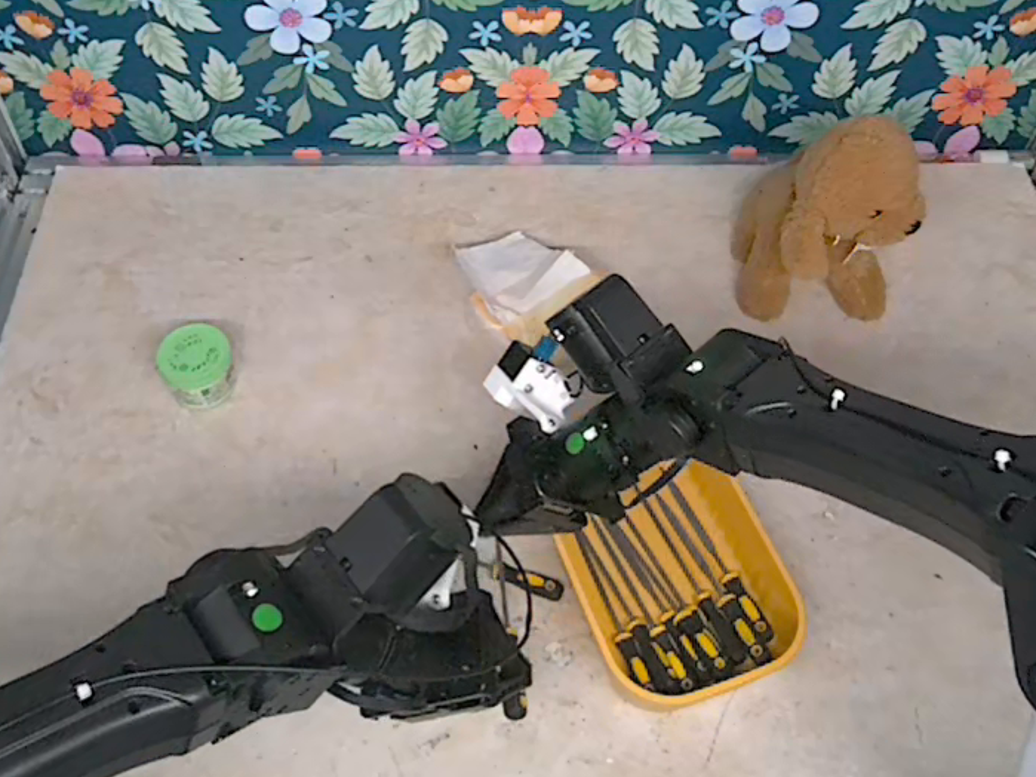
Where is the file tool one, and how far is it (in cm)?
(746, 613), 88.5 cm
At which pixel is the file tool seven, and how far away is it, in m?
(635, 633), 0.877 m
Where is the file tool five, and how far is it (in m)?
(672, 630), 0.880 m
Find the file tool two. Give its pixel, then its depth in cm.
(725, 619), 88.5 cm
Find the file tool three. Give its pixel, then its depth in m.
(694, 607), 0.897 m
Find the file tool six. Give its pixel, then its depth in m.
(658, 636), 0.878 m
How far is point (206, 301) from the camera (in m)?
1.118
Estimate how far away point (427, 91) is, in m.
1.197
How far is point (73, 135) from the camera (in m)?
1.248
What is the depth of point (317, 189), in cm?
122.8
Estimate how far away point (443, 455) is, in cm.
100.4
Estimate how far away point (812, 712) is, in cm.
85.8
